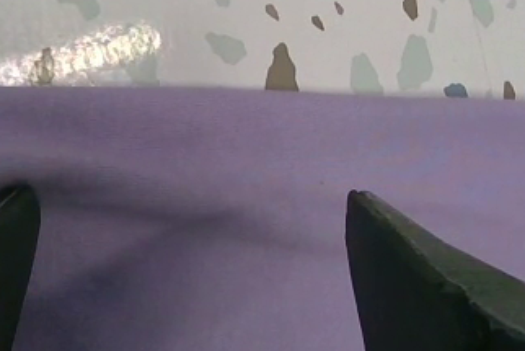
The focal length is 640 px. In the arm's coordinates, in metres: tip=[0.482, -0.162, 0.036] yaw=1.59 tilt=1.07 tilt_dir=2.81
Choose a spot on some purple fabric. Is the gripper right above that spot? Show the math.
Purple fabric: at (181, 322)
Where the gripper would land: (152, 201)
Offset right in the picture ~ 0.011 m
Offset up in the picture ~ -0.032 m
Picture right, in the arm's axes = (cos(yaw), sin(yaw)) = (cos(1.59), sin(1.59)) = (-0.019, 1.000)
Picture up, in the arm's axes = (-sin(yaw), cos(yaw)) = (-1.000, -0.019)
Move = offset right * picture right + offset up * picture up = 0.011 * (-0.019, 1.000) + (-0.032) * (-1.000, -0.019) = (0.032, 0.012) m
New position = tip + move = (0.482, -0.162) + (0.032, 0.012) = (0.514, -0.150) m
Distance to move = sqrt(0.032**2 + 0.012**2) = 0.034 m
Lined up (within 0.02 m)? 0.034 >= 0.02, so no
